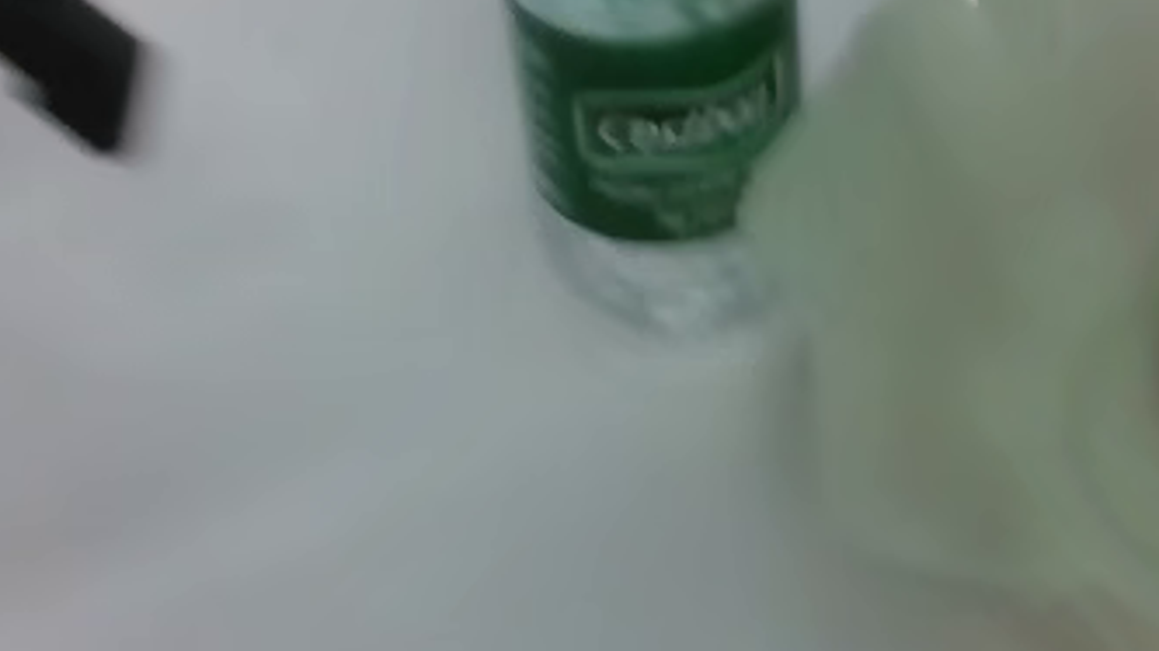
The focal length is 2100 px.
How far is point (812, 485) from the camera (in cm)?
42.8
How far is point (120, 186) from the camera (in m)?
0.498
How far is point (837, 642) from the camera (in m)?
0.402
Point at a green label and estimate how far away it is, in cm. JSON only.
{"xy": [652, 130], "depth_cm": 41.2}
